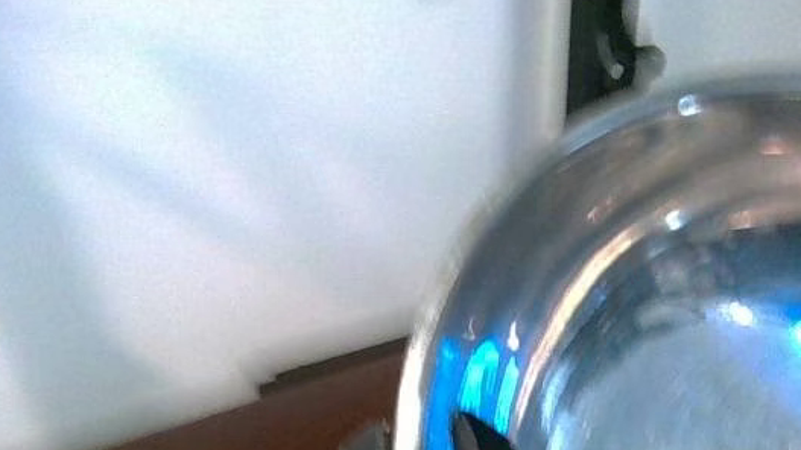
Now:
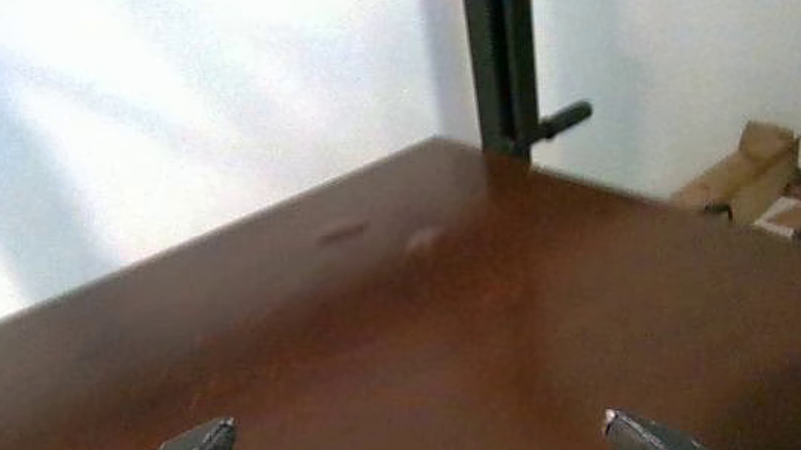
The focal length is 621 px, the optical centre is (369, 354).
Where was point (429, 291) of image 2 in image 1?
out of view
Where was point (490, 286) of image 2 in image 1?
out of view
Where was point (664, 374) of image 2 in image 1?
out of view
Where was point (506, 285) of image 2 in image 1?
out of view
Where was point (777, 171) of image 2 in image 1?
out of view
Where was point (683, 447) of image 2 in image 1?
on the gripper
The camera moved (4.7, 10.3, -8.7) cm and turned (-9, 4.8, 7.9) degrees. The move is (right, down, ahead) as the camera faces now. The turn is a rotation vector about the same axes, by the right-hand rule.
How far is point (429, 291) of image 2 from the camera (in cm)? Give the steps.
Match in image 1: out of view, so can't triangulate
Depth ≈ 40.1 cm
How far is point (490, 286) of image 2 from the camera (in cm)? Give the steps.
Match in image 1: out of view, so can't triangulate
Depth ≈ 38.9 cm
